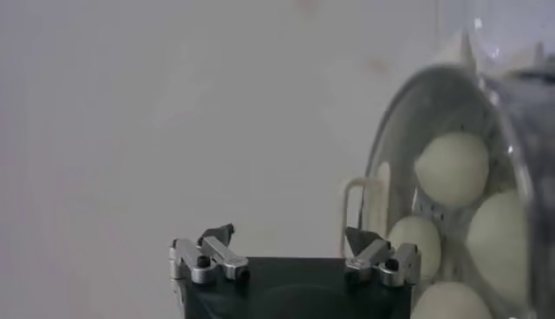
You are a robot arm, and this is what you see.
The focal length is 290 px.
Prompt: i need the depth for the spot at pixel (112, 186)
Answer in cm. Write numbers in words.
Response: sixty-five centimetres

Prompt: Find the depth of the spot at pixel (198, 22). Answer in cm. Write numbers in words.
Response: seventy-one centimetres

Prompt: If I'm looking through this camera, how far away is the spot at pixel (138, 291), in cm? Write numbers in words.
Response: sixty-two centimetres

Prompt: Next, the distance between the spot at pixel (361, 19) and the spot at pixel (198, 22). Answer in cm. Write numbers in words.
Response: forty-two centimetres

Prompt: Estimate the distance from the camera to the spot at pixel (151, 245). Answer in cm. Write numbers in words.
Response: sixty-three centimetres

Prompt: Could you estimate how far the spot at pixel (244, 61) is from the camera, in cm? Write numbers in words.
Response: seventy-one centimetres

